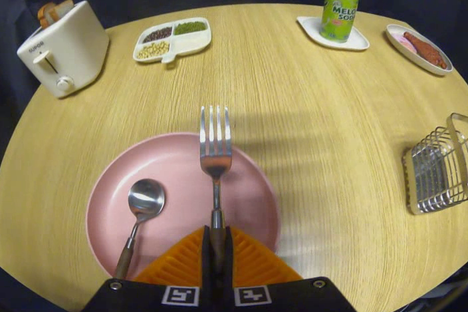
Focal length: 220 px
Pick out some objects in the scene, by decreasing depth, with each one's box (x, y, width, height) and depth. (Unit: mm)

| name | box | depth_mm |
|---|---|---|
| white divided dish | [133, 17, 78, 47] | 384 |
| white divided dish | [296, 17, 74, 34] | 347 |
| white toaster | [17, 1, 93, 97] | 296 |
| silver spoon | [114, 179, 51, 100] | 220 |
| pink plate | [86, 132, 194, 147] | 216 |

